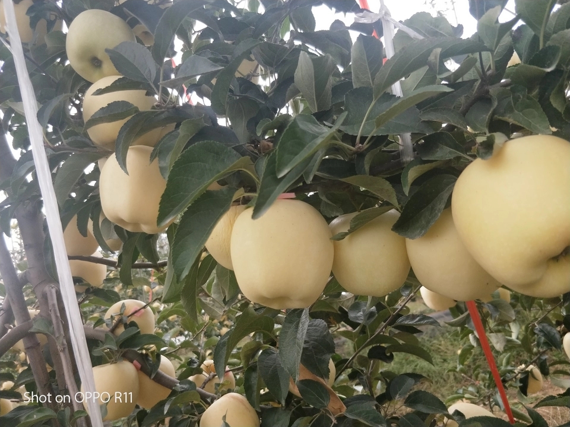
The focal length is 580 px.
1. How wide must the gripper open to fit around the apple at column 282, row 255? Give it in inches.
3.1 inches.
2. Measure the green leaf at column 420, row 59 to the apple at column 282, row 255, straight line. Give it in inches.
6.7 inches.
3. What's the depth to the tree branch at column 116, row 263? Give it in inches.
30.6 inches.
